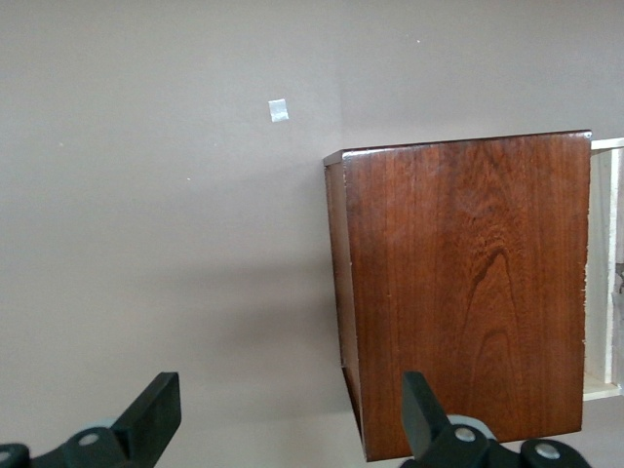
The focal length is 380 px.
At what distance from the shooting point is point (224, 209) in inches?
22.43

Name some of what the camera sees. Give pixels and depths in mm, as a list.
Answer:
- box [467,293]: 395 mm

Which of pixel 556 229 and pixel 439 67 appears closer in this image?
pixel 556 229

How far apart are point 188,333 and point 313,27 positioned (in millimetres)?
498

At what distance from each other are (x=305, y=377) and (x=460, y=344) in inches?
11.85

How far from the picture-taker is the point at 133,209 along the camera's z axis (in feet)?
1.838

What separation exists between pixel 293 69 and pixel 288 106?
0.173 feet

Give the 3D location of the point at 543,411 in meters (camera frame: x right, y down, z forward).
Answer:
(0.260, 0.197, 0.425)

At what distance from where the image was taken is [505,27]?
0.556 m

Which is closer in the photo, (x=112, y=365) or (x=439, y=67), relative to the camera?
(x=439, y=67)

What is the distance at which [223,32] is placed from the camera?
0.531 m

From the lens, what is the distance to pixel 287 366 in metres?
0.616

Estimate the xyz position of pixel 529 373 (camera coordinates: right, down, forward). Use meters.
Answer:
(0.238, 0.151, 0.416)

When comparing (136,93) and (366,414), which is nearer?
(366,414)

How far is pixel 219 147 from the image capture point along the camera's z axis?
55.5cm

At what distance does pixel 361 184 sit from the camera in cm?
36.9

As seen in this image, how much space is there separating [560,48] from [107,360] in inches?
33.42

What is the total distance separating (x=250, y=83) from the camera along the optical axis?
54.4 cm
